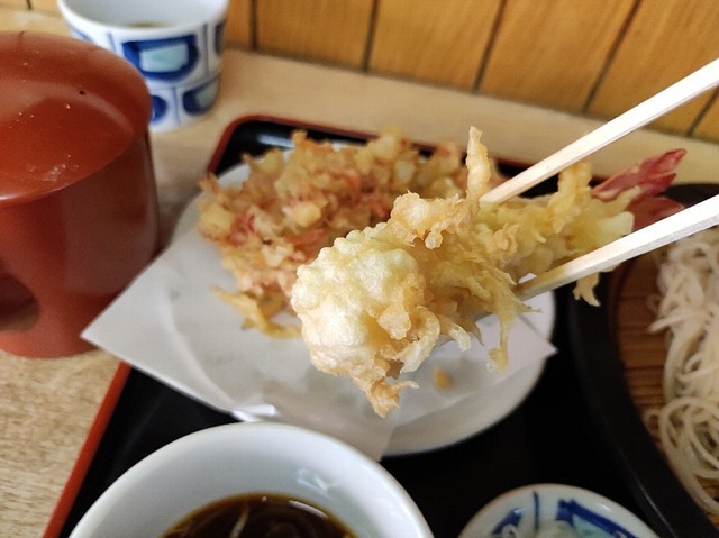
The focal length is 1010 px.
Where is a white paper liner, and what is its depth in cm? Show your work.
Pixel: (265, 364)
Endpoints: (97, 320), (535, 364)
Span in pixels = √((535 - 97)² + (364 - 320)²) = 440 px
Real span ≈ 19.7 cm
Depth = focal length × real span / span in pixels = 1010 × 19.7 / 440 = 45.2 cm
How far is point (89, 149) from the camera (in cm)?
39.0
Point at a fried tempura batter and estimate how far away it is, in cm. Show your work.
Pixel: (440, 274)
Endpoints: (306, 342), (633, 190)
Span in pixels = √((633 - 306)² + (342 - 190)²) = 361 px
Real span ≈ 12.7 cm
Depth = focal length × real span / span in pixels = 1010 × 12.7 / 361 = 35.5 cm
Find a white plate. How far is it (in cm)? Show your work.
Pixel: (456, 413)
Endpoints: (187, 208), (503, 417)
Span in pixels = √((503 - 187)² + (417 - 208)²) = 379 px
Real span ≈ 16.5 cm
Depth = focal length × real span / span in pixels = 1010 × 16.5 / 379 = 44.0 cm
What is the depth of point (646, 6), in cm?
55.6
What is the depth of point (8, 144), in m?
0.378
